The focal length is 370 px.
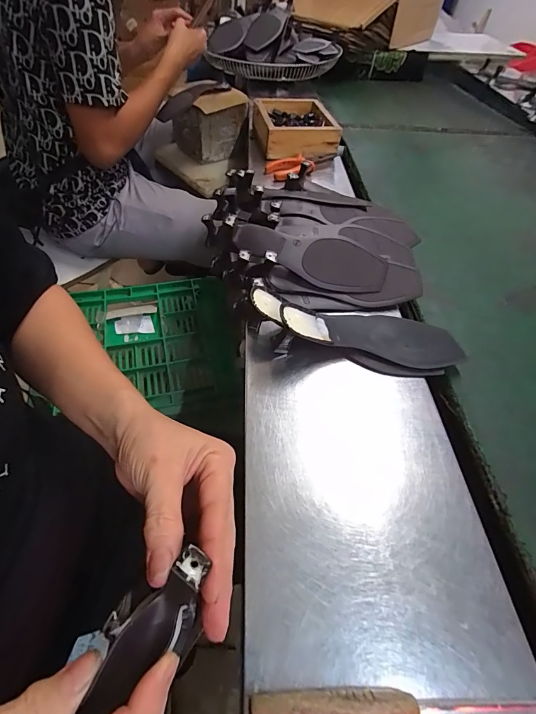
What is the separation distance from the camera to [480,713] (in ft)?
0.881

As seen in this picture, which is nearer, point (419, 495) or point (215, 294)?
point (419, 495)

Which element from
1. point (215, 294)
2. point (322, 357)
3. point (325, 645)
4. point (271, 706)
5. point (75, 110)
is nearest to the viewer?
point (271, 706)

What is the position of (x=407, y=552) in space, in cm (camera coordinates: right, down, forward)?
(10.7, 15.0, 31.9)

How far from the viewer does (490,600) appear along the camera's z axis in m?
0.309

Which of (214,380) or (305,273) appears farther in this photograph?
(214,380)

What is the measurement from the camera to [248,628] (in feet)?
0.914

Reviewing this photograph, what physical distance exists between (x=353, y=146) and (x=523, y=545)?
85.1 centimetres

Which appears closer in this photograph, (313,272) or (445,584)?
(445,584)

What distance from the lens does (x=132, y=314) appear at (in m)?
0.724

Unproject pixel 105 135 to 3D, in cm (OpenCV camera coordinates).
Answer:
(-29.9, -40.8, 60.2)

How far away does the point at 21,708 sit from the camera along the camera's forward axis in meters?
0.167

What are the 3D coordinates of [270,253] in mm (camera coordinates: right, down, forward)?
(0, -131, 440)

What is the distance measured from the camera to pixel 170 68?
2.220 ft

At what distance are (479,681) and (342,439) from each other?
0.175 metres

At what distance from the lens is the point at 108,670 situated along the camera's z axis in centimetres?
19.4

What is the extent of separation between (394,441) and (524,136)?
1.055 metres

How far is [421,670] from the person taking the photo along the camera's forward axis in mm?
277

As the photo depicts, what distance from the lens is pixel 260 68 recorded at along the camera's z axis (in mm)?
939

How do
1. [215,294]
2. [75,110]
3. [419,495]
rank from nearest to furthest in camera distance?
1. [419,495]
2. [75,110]
3. [215,294]

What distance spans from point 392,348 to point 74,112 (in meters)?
0.642

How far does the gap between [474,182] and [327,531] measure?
30.53 inches

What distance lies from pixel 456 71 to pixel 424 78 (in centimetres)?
11.3
